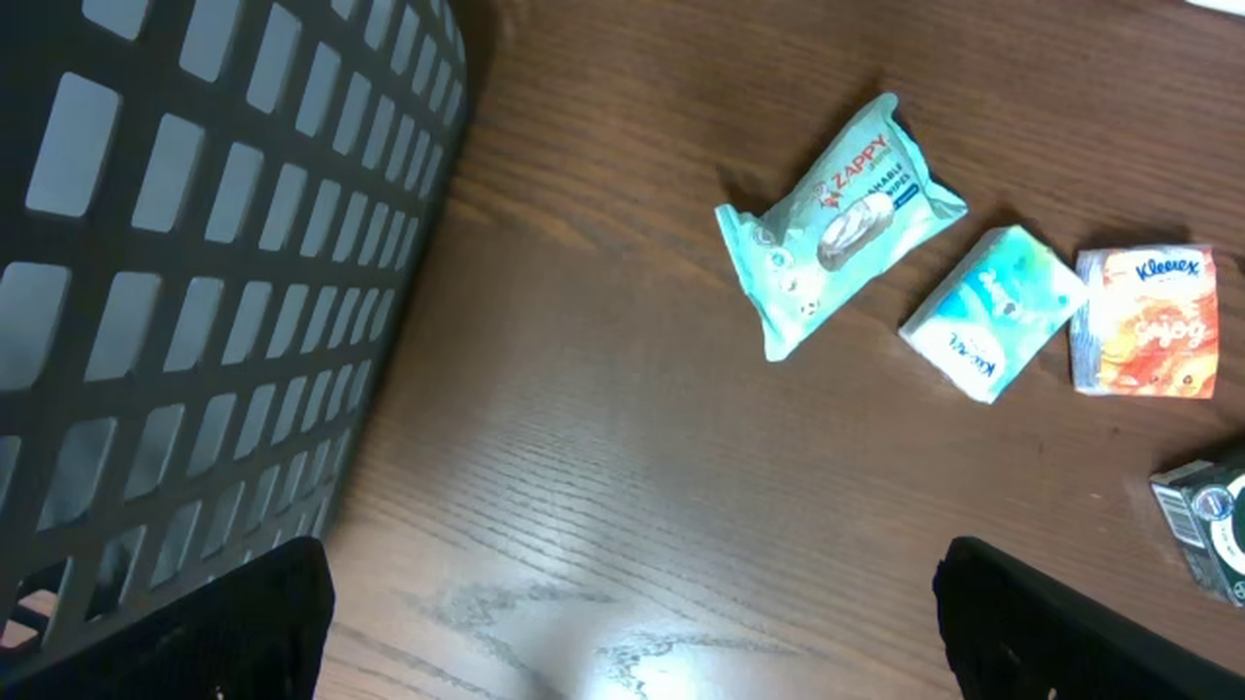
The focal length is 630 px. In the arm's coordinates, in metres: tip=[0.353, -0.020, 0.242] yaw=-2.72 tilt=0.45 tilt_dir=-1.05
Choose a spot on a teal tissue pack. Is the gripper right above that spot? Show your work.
Teal tissue pack: at (866, 207)
Spot straight below the gripper: (647, 409)
Gap right in the image ≈ 0.103 m
Gap up in the image ≈ 0.101 m
Image right, in the arm's axes = (cos(yaw), sin(yaw)) = (cos(-2.72), sin(-2.72)) = (-0.912, -0.409)
Image up, in the arm's axes = (-sin(yaw), cos(yaw)) = (0.409, -0.912)
Move = gap right * image right + gap up * image up = 0.103 * (-0.912, -0.409) + 0.101 * (0.409, -0.912) = (-0.053, -0.134) m
New position = tip + move = (0.353, -0.020) + (-0.053, -0.134) = (0.300, -0.154) m
Distance to move = sqrt((-0.053)^2 + (-0.134)^2) = 0.144 m
Lined up (within 0.02 m)? 0.144 >= 0.02, so no
